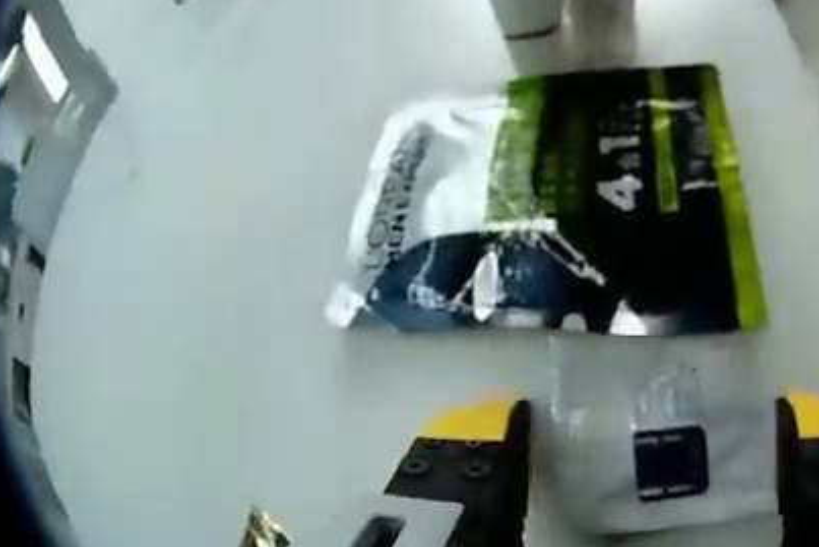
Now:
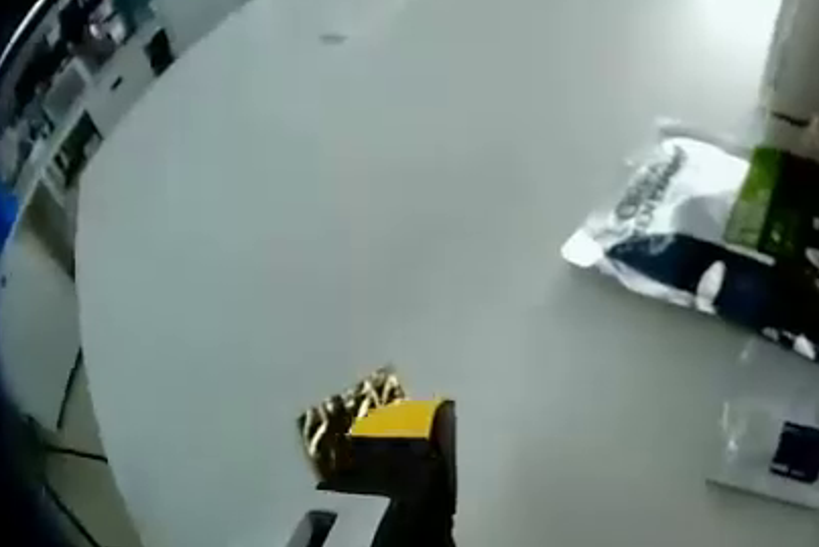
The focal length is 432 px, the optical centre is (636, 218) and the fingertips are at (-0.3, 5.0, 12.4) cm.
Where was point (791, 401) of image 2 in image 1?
[633, 402]
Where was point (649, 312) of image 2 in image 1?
[434, 349]
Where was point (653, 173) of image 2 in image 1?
[398, 174]
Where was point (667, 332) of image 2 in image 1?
[457, 368]
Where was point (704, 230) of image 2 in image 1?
[463, 219]
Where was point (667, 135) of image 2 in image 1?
[406, 116]
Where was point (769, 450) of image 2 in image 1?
[627, 475]
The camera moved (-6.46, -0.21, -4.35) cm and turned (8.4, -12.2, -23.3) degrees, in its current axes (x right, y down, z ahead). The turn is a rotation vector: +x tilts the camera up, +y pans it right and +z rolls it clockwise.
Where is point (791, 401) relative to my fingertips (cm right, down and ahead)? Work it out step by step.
In image 1: (633, 402)
Lens distortion: too large to triangulate
Depth by eye ≈ 15.7 cm
Right of the camera ≈ 6.3 cm
Down from the camera ≈ 7.5 cm
Offset = (right, down, depth) − fingertips = (6.3, 7.5, 15.7) − (-0.3, 5.0, 12.4) = (6.6, 2.5, 3.3) cm
Would closing now pinch that exact spot? no
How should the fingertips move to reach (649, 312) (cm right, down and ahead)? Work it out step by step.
In image 1: (434, 349)
Lens distortion: too large to triangulate
Depth by eye ≈ 18.2 cm
Right of the camera = (x − centre x) × depth ÷ focal length = (649 − 636) × 18.2 ÷ 432 = 0.5 cm
Down from the camera = (y − centre y) × depth ÷ focal length = (312 − 218) × 18.2 ÷ 432 = 4.0 cm
Offset = (right, down, depth) − fingertips = (0.5, 4.0, 18.2) − (-0.3, 5.0, 12.4) = (0.8, -1.0, 5.8) cm
Would closing now pinch that exact spot? no
